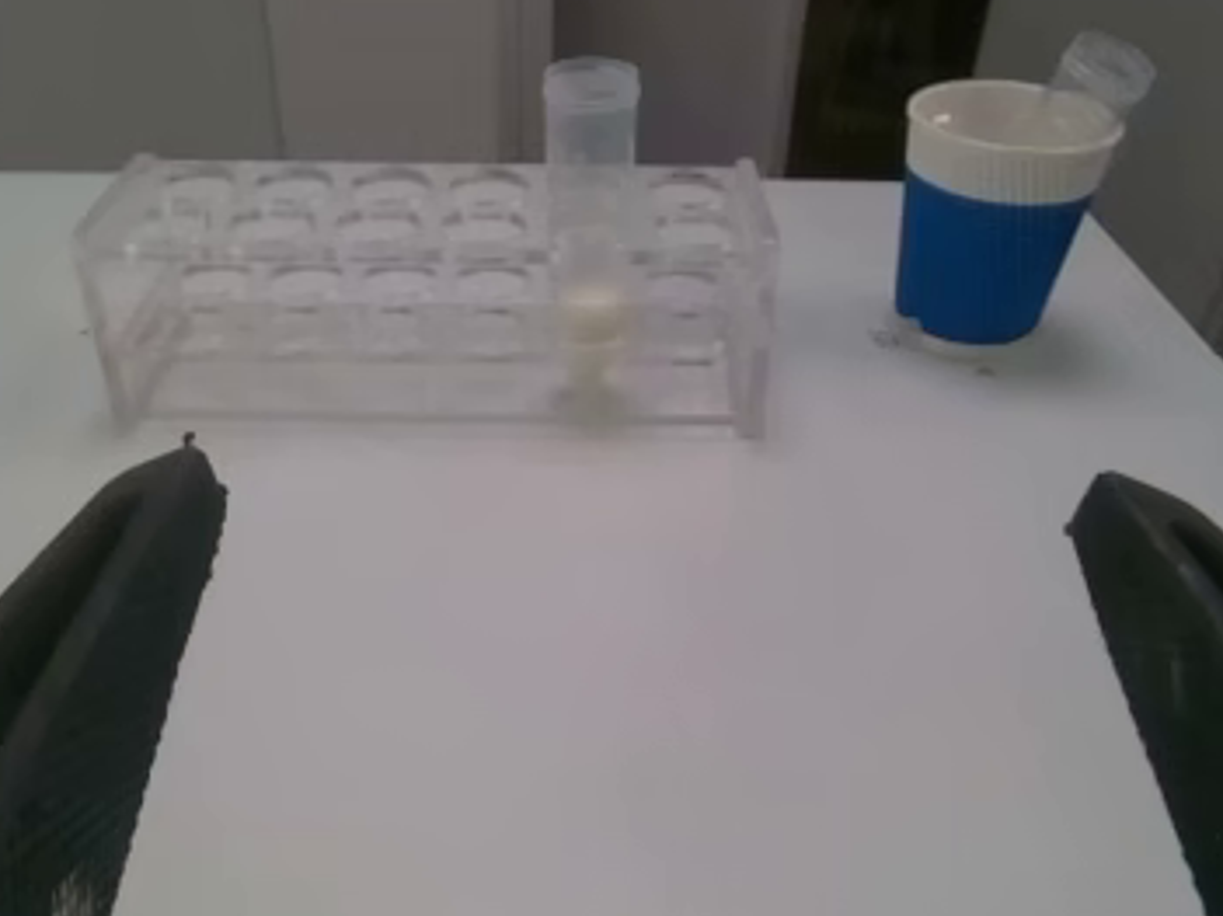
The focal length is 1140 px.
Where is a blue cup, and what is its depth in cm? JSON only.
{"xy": [1015, 141], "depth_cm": 43.6}
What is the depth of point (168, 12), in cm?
128.1
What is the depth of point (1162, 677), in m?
0.11
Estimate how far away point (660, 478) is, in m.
0.39
